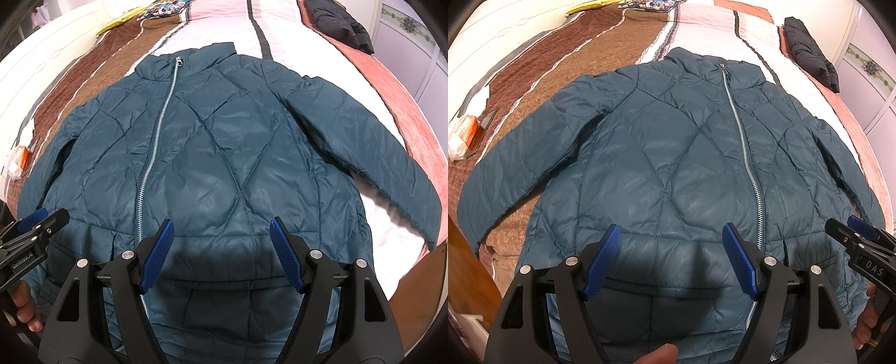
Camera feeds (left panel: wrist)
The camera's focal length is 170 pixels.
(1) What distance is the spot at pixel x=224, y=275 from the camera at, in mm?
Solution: About 134 mm from the camera.
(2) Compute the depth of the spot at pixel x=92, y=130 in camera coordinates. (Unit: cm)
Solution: The camera is 25.0 cm from the spot at pixel x=92, y=130.
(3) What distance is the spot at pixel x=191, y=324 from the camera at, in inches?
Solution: Maybe 4.7 in.
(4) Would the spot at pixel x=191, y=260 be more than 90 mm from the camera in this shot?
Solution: yes
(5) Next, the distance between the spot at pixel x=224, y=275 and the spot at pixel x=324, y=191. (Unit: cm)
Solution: About 13.1 cm, straight-line.
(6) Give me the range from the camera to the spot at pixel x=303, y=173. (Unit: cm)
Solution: It's about 16.7 cm away.
